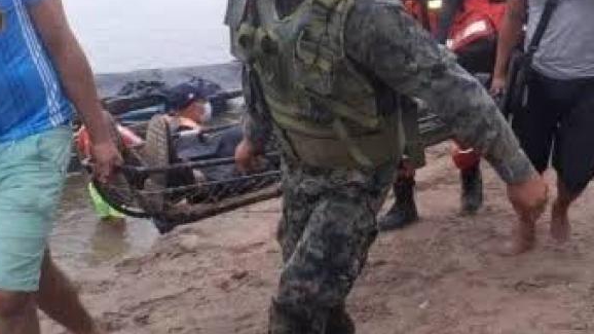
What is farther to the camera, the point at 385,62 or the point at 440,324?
the point at 440,324

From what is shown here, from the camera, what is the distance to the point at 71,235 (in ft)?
23.1

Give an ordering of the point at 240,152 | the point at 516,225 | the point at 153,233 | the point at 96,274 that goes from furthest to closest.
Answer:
the point at 153,233 → the point at 96,274 → the point at 516,225 → the point at 240,152

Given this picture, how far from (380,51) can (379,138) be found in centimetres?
36

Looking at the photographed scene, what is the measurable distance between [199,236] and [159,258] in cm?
41

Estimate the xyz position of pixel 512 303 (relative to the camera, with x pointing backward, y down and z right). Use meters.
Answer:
(-3.94, 0.59, 0.93)

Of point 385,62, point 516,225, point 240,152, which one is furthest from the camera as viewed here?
point 516,225

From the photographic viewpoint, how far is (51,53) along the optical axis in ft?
9.90

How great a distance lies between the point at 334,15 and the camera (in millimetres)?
2580

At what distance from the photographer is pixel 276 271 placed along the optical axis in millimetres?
4892

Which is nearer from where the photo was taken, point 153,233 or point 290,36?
point 290,36

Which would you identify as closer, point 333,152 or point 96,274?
point 333,152

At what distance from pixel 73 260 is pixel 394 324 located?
333 centimetres

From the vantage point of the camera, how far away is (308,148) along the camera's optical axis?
9.39 feet

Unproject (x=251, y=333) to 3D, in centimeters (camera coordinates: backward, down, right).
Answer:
(-407, 73, -20)

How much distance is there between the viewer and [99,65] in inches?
599

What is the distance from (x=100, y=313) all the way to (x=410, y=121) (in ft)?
7.95

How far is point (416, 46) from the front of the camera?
102 inches

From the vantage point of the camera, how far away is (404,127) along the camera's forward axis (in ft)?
9.84

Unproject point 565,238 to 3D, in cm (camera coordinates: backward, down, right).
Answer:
(-465, 37, 138)

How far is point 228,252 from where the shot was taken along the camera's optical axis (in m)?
5.58

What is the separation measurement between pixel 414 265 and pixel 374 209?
167 cm

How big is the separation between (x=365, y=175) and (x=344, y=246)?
0.23 metres
